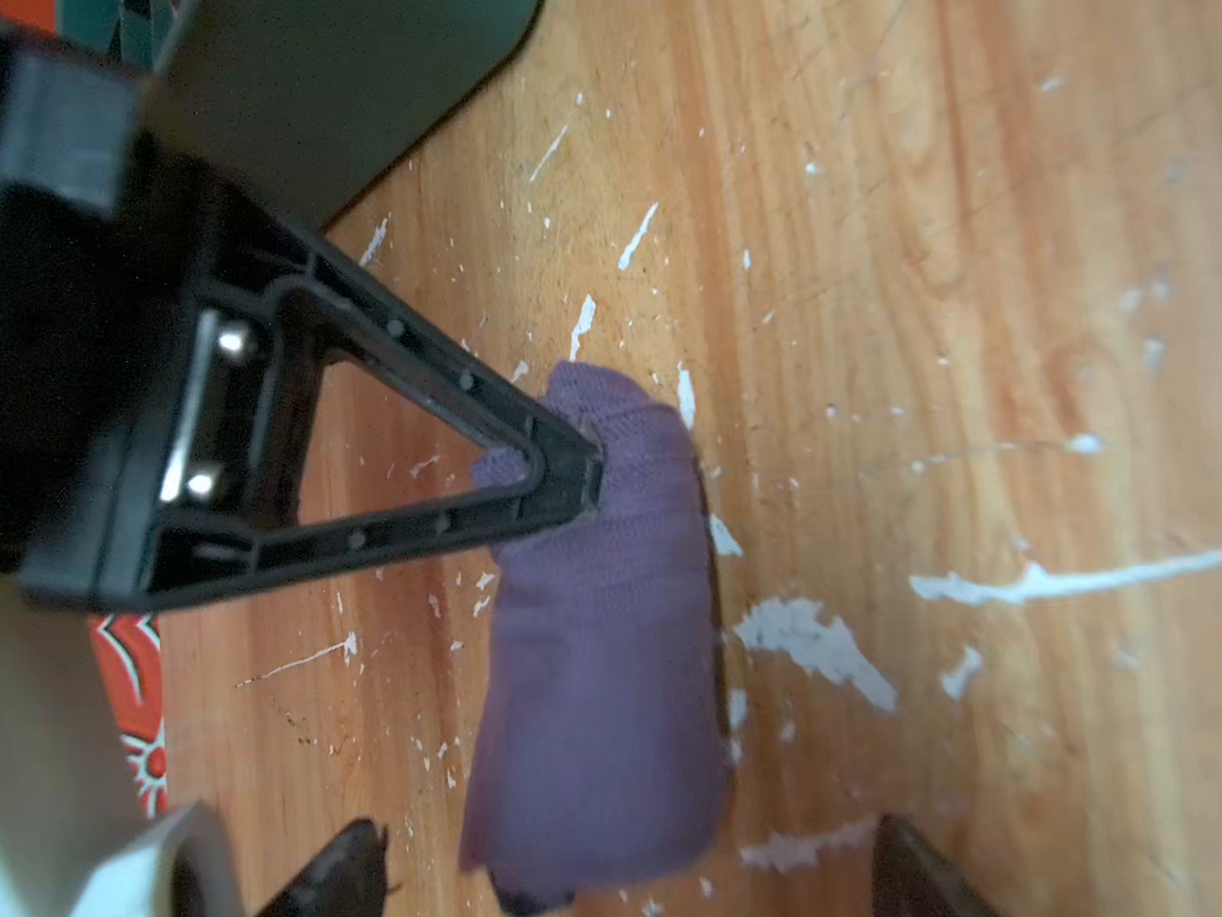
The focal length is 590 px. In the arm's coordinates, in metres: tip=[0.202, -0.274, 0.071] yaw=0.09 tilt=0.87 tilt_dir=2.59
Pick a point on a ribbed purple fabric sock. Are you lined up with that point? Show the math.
Ribbed purple fabric sock: at (607, 708)
Going straight down, the gripper lands at: (792, 744)
Offset right in the image ~ -0.018 m
Offset up in the image ~ 0.015 m
Image right, in the arm's axes = (cos(yaw), sin(yaw)) = (cos(0.09), sin(0.09)) = (0.996, 0.090)
Image up, in the arm's axes = (-sin(yaw), cos(yaw)) = (-0.090, 0.996)
Move = offset right * image right + offset up * image up = -0.018 * (0.996, 0.090) + 0.015 * (-0.090, 0.996) = (-0.019, 0.013) m
Goal = tip + move = (0.202, -0.274) + (-0.019, 0.013) = (0.183, -0.261) m
Length of the move = sqrt((-0.019)**2 + 0.013**2) = 0.023 m
Lined up (within 0.02 m)? 0.023 >= 0.02, so no
